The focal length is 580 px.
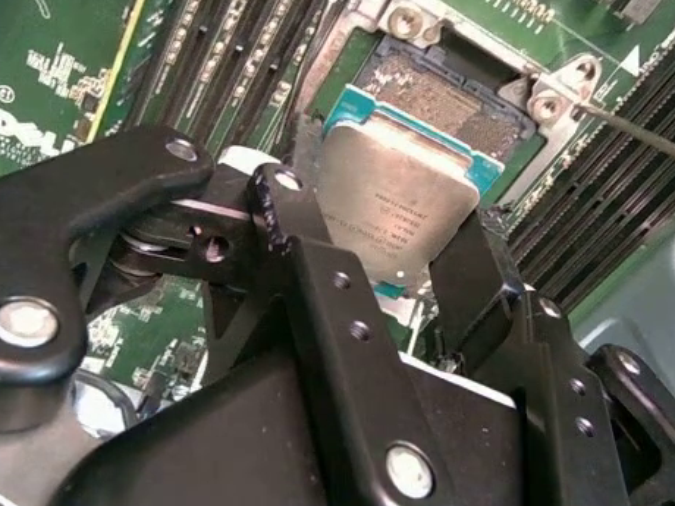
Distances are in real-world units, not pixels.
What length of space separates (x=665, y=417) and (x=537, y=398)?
0.03 m

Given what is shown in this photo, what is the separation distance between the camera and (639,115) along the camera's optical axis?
0.16 metres

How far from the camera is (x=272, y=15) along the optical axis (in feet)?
0.49

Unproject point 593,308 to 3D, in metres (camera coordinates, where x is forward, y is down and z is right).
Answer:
(0.204, 0.020, 0.090)

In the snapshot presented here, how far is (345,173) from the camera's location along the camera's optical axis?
0.14 m

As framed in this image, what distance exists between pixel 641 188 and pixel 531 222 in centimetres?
3.4

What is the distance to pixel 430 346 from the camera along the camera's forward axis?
21.0 centimetres

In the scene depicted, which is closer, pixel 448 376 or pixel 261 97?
pixel 448 376

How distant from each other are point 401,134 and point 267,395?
8.3cm

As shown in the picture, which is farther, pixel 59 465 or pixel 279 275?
pixel 279 275

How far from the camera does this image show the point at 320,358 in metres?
0.07

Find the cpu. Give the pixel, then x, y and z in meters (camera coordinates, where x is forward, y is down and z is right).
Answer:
(395, 188), at (0.141, -0.016, 0.014)

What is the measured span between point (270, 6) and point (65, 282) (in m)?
0.10

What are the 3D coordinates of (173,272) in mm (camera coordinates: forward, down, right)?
(103, 3, -29)

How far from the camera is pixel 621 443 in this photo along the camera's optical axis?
106 millimetres

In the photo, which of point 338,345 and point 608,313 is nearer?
point 338,345

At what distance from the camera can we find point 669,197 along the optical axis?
17.5 cm

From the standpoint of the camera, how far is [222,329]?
0.10 m
